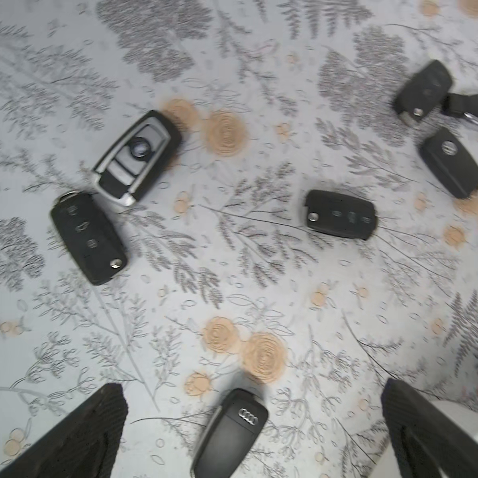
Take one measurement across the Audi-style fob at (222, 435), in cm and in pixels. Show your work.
Physical span ≈ 3.4 cm
Endpoints: (207, 427), (249, 450)
Apparent span = √((249 - 207)² + (450 - 427)²) = 48 px
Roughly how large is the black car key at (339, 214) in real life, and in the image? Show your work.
Physical span ≈ 6.4 cm
Endpoints: (306, 207), (377, 223)
Apparent span = √((377 - 306)² + (223 - 207)²) = 73 px
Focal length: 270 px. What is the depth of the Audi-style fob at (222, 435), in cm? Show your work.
Depth = focal length × physical span / apparent span = 270 × 3.4 / 48 = 19.1 cm
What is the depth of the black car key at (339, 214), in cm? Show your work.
Depth = focal length × physical span / apparent span = 270 × 6.4 / 73 = 23.7 cm
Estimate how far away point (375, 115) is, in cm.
25.8
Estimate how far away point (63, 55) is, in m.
0.221
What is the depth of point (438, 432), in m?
0.068
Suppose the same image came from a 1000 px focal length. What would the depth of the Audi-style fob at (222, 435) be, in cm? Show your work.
Depth = focal length × physical span / apparent span = 1000 × 3.4 / 48 = 70.8 cm
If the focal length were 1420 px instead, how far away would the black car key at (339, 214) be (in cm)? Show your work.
Depth = focal length × physical span / apparent span = 1420 × 6.4 / 73 = 124.5 cm
